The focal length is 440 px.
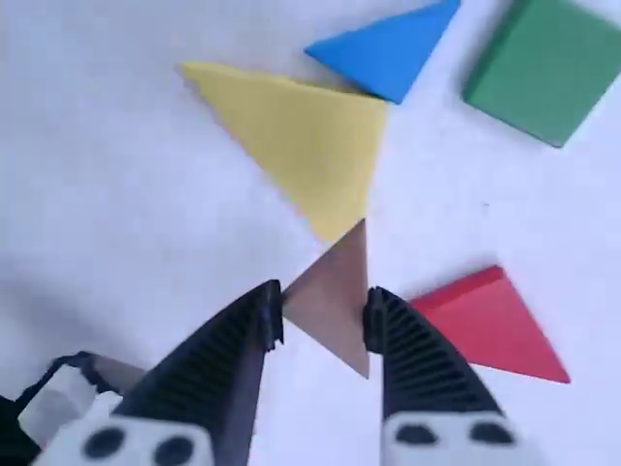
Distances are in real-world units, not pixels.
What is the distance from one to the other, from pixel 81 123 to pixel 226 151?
2.13 inches

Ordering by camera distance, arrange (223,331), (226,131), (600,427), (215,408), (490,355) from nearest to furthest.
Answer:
(215,408) → (223,331) → (226,131) → (490,355) → (600,427)

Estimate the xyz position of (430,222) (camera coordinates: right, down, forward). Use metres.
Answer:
(0.040, -0.004, 0.161)

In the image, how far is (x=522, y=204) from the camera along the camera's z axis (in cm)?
15.3

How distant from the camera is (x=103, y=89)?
0.152 m

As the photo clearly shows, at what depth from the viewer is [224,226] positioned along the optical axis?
175mm

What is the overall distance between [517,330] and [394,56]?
0.115 meters

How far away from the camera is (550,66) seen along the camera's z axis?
12.2cm

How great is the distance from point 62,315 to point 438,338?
0.622 ft

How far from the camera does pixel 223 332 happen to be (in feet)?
0.338

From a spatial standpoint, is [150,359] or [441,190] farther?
[150,359]

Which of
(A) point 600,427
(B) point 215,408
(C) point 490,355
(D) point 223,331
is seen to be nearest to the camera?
(B) point 215,408

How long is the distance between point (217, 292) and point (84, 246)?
6.0 centimetres

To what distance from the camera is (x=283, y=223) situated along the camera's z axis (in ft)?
0.558

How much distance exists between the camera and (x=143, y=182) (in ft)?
0.555

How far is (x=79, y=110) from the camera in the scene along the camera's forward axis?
15.7cm

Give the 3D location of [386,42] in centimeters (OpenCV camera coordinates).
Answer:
(1.9, -5.4, 12.5)

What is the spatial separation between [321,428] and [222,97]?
17.6 centimetres

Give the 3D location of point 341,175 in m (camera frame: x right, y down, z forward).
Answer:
(0.007, -0.020, 0.148)

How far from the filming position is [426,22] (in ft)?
0.399

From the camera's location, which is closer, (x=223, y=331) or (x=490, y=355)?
(x=223, y=331)

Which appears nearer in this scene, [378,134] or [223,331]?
[223,331]

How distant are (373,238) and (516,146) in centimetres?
5.9
